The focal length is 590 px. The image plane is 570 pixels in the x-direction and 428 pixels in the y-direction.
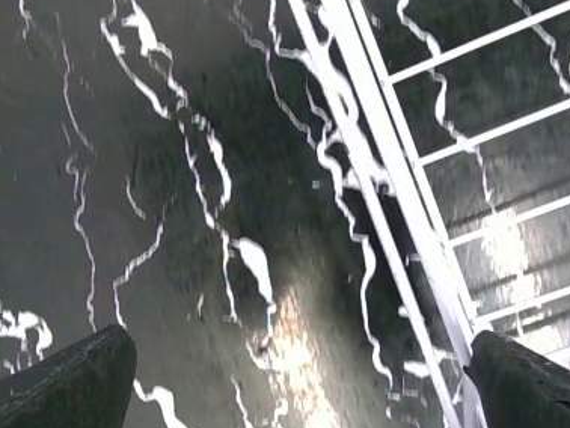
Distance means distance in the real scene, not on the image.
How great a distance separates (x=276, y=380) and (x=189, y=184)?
87 millimetres

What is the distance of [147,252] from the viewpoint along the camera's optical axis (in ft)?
0.792

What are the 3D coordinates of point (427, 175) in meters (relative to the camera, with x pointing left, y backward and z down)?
(-0.054, -0.224, -0.014)

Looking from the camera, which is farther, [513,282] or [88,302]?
[88,302]

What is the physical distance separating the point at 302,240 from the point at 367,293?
1.30 inches

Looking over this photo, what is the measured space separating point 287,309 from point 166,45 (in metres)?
0.113

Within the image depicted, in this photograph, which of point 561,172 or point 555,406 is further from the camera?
point 561,172

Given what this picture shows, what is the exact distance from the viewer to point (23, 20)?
244 mm

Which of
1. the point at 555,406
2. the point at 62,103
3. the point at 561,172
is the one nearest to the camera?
the point at 555,406

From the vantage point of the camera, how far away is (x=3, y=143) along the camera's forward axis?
0.248 meters

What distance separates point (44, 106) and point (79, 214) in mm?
45

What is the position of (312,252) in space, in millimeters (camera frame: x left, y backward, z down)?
(-11, -231, 15)

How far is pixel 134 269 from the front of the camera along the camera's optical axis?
0.795 feet

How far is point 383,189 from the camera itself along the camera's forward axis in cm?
22.6

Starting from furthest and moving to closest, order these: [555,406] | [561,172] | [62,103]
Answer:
[62,103] > [561,172] > [555,406]

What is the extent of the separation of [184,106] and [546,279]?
155mm

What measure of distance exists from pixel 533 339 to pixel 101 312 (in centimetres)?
17.5

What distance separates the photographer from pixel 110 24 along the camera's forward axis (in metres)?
0.239

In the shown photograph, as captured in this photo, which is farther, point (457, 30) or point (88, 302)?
point (88, 302)

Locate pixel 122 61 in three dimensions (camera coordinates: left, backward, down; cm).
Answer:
(6.3, -23.9, -5.9)

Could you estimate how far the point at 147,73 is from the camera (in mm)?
237

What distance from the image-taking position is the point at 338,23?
226mm

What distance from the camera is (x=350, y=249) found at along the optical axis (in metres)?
0.229
